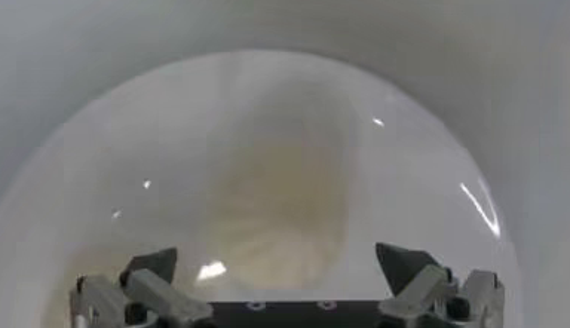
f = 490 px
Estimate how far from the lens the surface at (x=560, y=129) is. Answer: 13 inches.
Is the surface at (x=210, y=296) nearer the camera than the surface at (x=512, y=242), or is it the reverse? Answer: The surface at (x=210, y=296).
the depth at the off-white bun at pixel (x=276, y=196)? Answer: 11 inches.
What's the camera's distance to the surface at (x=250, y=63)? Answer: 10 inches.
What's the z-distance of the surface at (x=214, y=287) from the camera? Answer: 11 inches.
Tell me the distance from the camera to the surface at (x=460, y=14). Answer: 12 inches.
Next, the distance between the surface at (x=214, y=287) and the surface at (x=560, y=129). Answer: 10 inches.
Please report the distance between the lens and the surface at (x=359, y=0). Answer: 12 inches.
